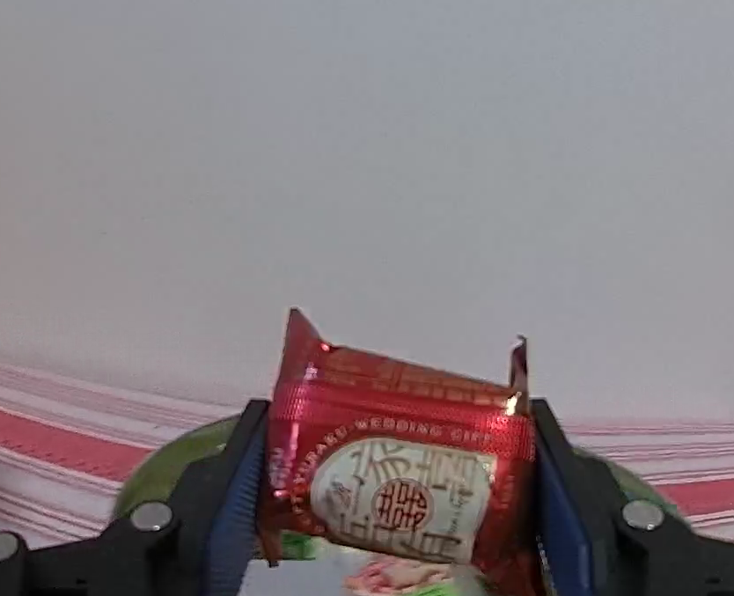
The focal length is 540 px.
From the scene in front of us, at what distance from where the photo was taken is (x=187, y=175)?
44.5 cm

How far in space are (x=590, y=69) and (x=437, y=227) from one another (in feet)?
0.655

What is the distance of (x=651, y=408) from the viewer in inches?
19.26

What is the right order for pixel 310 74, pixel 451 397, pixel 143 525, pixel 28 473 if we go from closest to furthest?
pixel 143 525
pixel 451 397
pixel 28 473
pixel 310 74

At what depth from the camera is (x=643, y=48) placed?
415 mm

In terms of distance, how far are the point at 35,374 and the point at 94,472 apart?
0.185 meters

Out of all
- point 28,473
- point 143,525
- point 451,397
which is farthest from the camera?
point 28,473

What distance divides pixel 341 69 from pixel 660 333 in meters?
0.384

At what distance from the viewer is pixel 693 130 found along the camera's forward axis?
0.431 metres

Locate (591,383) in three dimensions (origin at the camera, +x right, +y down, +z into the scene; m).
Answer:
(0.213, 0.083, 0.483)

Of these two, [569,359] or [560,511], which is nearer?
[560,511]

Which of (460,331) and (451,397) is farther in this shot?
(460,331)

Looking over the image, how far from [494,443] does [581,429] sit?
1.286 ft

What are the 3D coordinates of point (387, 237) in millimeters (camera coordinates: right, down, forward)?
(17, -51, 455)

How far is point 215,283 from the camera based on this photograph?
466mm

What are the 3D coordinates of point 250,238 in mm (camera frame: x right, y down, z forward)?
(-100, -51, 457)

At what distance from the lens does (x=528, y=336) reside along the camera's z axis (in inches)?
18.64

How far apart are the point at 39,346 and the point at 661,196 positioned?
626 mm

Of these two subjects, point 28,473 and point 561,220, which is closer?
point 28,473

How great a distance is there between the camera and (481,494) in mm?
93

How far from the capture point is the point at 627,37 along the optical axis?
0.412 metres

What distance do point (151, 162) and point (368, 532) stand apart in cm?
42.9

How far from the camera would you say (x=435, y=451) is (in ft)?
0.314
